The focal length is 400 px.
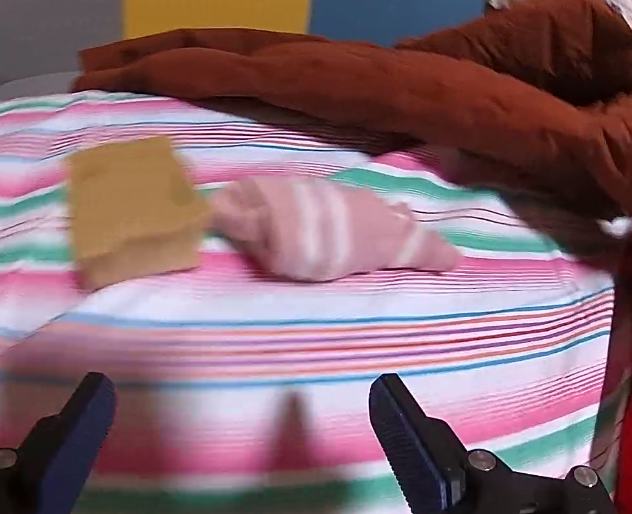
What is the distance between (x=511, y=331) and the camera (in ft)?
0.688

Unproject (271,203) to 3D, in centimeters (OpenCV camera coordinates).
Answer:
(-2.0, -2.4, 18.0)

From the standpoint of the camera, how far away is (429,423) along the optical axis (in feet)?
0.299

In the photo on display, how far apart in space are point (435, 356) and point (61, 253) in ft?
0.668

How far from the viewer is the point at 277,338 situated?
0.593ft

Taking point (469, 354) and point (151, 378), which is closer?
point (151, 378)

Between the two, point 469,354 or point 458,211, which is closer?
point 469,354

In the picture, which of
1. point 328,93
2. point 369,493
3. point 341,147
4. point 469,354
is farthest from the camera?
point 341,147

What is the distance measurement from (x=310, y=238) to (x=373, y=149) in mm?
139

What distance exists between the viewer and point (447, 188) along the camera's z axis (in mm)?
274

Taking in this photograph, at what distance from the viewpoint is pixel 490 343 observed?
20.3 centimetres

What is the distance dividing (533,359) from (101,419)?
0.216 meters

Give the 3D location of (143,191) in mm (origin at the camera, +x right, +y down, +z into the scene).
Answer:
(-71, -28, 154)

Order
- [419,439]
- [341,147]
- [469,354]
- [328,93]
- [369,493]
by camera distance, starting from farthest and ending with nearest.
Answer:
[341,147], [328,93], [469,354], [369,493], [419,439]

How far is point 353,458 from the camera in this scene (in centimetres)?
15.2

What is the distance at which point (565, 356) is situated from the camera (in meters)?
0.201

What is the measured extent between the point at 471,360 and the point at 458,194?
127 mm

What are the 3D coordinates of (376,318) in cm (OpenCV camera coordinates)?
(3.1, 3.0, 19.9)

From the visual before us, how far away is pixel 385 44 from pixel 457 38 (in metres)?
0.480

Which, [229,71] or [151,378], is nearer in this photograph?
[151,378]

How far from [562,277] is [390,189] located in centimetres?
14.2

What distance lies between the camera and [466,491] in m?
0.071

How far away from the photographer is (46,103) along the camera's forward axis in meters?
0.277
